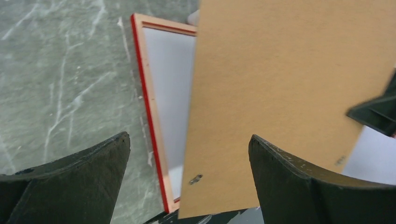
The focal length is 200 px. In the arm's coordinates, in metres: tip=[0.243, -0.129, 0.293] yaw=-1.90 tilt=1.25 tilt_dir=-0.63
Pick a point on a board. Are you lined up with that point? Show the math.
Board: pixel (190, 138)
Where the gripper would land if lowered straight down: (86, 151)
Gap right in the picture ≈ 0.069 m
Gap up in the picture ≈ 0.013 m
Picture right, in the arm's axes = (cos(yaw), sin(yaw)) = (cos(-1.90), sin(-1.90)) = (-0.323, -0.946)
Picture up, in the arm's axes = (-sin(yaw), cos(yaw)) = (0.946, -0.323)
Move = gap right · picture right + gap up · picture up = 0.069 · (-0.323, -0.946) + 0.013 · (0.946, -0.323) = (-0.010, -0.069) m
New position = tip + move = (0.243, -0.129) + (-0.010, -0.069) = (0.233, -0.198) m
Distance to move = √((-0.010)² + (-0.069)²) = 0.070 m
Lined up (within 0.02 m)? 0.070 ≥ 0.02, so no
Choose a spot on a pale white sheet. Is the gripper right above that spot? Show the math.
Pale white sheet: pixel (170, 84)
Where the gripper would land if lowered straight down: (86, 151)
Gap right in the picture ≈ 0.164 m
Gap up in the picture ≈ 0.170 m
Picture right, in the arm's axes = (cos(yaw), sin(yaw)) = (cos(-1.90), sin(-1.90)) = (-0.323, -0.946)
Picture up, in the arm's axes = (-sin(yaw), cos(yaw)) = (0.946, -0.323)
Move = gap right · picture right + gap up · picture up = 0.164 · (-0.323, -0.946) + 0.170 · (0.946, -0.323) = (0.108, -0.210) m
New position = tip + move = (0.243, -0.129) + (0.108, -0.210) = (0.351, -0.339) m
Distance to move = √(0.108² + (-0.210)²) = 0.236 m
Lined up (within 0.02 m)? 0.236 ≥ 0.02, so no
